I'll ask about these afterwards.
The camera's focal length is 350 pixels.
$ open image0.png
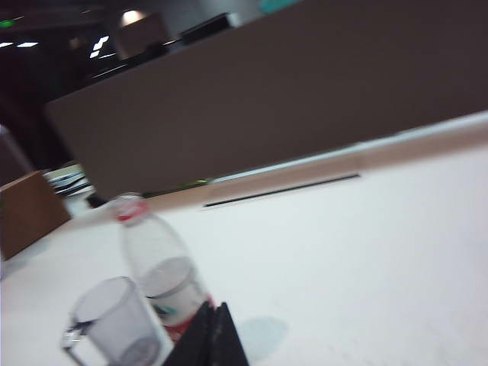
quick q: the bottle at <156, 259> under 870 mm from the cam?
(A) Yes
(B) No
A
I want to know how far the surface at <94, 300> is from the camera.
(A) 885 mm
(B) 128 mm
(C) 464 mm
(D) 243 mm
C
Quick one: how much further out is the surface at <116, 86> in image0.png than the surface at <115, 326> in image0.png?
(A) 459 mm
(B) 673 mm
A
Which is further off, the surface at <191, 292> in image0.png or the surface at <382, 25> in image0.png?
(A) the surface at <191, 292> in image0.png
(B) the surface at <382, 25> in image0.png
B
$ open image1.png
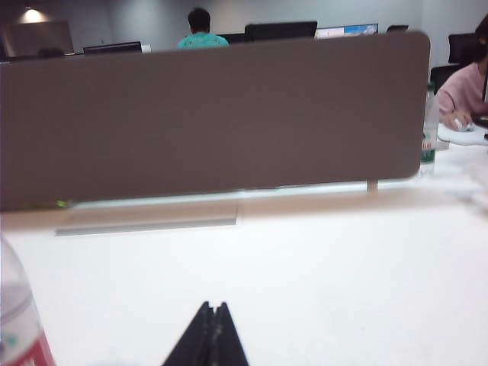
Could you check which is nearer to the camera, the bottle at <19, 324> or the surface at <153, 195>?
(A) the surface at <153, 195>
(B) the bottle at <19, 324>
B
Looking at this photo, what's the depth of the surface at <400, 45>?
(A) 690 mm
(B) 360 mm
A
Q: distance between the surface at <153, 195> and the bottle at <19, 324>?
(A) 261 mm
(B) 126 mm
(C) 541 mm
C
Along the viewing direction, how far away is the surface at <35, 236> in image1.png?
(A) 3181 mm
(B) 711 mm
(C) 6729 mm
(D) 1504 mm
B
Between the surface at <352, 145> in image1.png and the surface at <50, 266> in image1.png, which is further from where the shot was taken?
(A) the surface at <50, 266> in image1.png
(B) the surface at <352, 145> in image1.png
B
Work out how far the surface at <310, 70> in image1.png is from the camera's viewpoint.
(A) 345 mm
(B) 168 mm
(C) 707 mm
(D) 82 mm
C
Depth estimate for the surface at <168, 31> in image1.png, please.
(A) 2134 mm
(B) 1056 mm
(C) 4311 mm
C
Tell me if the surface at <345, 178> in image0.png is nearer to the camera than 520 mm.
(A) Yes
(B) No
B
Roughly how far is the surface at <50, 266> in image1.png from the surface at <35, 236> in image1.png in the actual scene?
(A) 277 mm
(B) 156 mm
B
